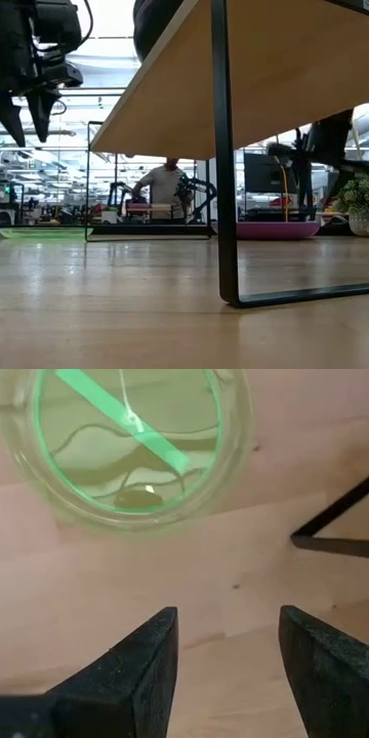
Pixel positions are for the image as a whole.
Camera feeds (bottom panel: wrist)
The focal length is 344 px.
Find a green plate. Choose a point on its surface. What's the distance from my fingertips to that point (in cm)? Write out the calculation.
Where the fingertips would meet: pixel (233, 622), depth ≈ 11.0 cm
Green plate: pixel (125, 442), depth ≈ 23.0 cm
Ahead = object depth - fingertip depth = 23.0 - 11.0 = 12.0 cm
Right of the fingertips ≈ -6.1 cm
Down from the fingertips ≈ -10.0 cm
Straight-line distance = √(ahead² + right² + down²) = √(12.0² + (-6.1)² + (-10.0)²) = 16.8 cm
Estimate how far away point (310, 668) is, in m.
0.083
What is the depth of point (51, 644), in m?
0.242
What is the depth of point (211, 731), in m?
0.276
